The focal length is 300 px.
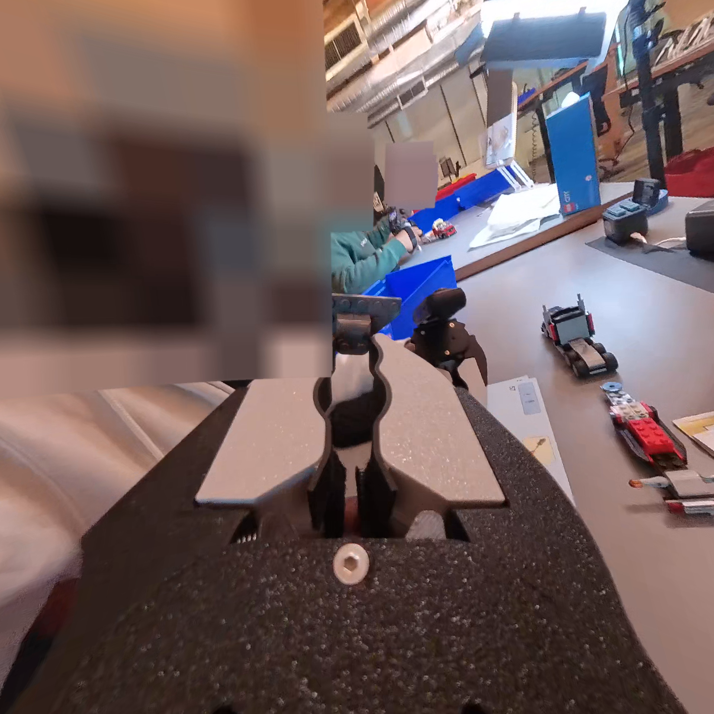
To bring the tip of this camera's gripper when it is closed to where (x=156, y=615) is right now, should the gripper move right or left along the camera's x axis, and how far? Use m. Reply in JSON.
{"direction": "left", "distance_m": 0.028}

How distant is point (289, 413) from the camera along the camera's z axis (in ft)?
0.280

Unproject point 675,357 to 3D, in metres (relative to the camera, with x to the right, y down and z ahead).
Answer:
(0.340, 0.000, 0.320)

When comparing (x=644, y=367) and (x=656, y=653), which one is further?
(x=644, y=367)

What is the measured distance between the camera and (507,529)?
0.059 metres

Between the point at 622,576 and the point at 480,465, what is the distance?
0.767ft

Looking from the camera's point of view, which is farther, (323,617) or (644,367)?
(644,367)

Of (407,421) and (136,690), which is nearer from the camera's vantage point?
(136,690)

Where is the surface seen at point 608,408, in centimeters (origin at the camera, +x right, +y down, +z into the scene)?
(25.9, 5.3, 30.8)

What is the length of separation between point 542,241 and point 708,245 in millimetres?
352

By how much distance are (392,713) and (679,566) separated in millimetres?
273

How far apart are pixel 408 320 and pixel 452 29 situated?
23.316ft

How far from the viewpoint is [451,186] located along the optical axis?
1.852 m

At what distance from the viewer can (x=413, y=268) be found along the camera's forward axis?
0.772m

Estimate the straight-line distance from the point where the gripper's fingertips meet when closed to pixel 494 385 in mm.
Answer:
337

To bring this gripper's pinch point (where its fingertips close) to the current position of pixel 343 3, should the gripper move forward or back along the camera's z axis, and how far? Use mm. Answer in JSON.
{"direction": "forward", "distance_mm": 3640}

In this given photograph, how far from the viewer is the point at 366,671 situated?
40mm

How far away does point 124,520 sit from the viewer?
0.059 metres

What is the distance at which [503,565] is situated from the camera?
0.050 m

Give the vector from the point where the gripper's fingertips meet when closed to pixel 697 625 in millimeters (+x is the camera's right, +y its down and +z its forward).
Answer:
(197, 162, 27)

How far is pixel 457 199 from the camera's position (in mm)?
1605

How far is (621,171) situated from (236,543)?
4861 mm

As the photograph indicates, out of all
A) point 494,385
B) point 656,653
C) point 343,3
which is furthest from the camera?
point 343,3

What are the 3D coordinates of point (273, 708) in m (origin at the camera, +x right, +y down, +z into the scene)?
(-0.010, 0.043, 0.037)

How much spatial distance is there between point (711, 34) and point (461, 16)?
4.848 m

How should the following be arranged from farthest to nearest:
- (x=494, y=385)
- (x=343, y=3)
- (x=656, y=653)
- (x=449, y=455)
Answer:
1. (x=343, y=3)
2. (x=494, y=385)
3. (x=656, y=653)
4. (x=449, y=455)

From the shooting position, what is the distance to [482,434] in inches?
3.15
